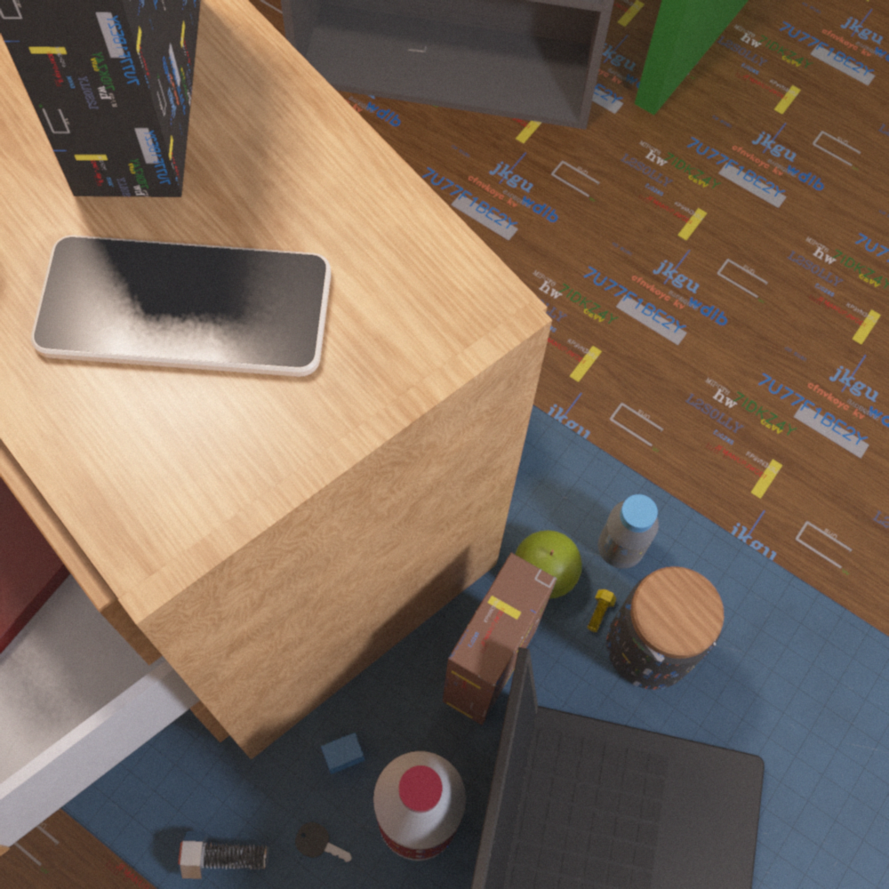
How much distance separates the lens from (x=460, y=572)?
980 mm

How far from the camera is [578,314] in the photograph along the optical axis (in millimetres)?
2128

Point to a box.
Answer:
(496, 637)

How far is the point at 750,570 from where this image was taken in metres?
1.059

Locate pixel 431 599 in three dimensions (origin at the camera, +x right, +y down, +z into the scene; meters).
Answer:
(-0.011, 0.132, 0.981)

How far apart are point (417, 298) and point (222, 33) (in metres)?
0.226

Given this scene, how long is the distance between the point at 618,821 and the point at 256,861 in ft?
0.977

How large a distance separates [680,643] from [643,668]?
62 mm

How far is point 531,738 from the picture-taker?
0.968 m

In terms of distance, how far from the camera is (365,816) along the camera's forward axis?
963mm

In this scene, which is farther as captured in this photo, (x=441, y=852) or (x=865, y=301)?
(x=865, y=301)

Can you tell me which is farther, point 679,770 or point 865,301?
point 865,301

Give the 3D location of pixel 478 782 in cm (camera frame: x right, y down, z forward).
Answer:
(2.9, 28.7, 97.6)

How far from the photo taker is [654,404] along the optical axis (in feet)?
6.750

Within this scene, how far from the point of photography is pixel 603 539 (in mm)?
1036

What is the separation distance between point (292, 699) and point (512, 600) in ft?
0.644

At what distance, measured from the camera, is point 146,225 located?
660 millimetres

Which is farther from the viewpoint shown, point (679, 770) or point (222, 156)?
point (679, 770)

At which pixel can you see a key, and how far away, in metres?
(316,842), 0.950 metres
